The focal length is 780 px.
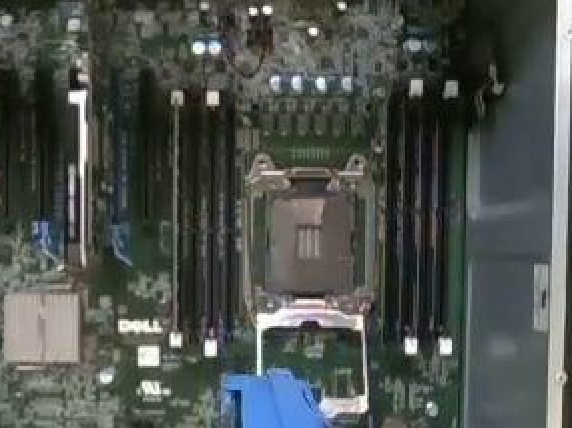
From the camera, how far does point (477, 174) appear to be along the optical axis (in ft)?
1.542

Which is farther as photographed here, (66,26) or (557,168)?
(66,26)

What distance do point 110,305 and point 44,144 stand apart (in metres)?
0.102

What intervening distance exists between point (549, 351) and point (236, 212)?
204 millimetres

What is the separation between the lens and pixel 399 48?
477 millimetres

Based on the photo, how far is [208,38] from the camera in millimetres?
466

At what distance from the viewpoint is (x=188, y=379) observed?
457 mm

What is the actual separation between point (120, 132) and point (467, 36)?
20.8cm

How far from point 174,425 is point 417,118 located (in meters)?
0.231

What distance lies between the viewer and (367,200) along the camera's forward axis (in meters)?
0.470

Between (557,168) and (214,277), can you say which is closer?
(557,168)

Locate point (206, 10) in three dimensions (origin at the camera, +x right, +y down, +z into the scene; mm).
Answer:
(-47, -117, 466)

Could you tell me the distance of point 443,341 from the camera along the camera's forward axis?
455 millimetres

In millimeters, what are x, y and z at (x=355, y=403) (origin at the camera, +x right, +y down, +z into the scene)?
(39, 106, 432)

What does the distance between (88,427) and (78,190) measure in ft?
0.502

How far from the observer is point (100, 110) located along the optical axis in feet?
1.470

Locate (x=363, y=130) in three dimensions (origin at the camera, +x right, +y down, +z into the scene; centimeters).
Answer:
(4.5, -4.8, 47.2)

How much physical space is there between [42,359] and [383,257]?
21.0cm

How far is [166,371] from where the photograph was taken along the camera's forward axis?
17.97 inches

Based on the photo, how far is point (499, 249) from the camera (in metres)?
0.418
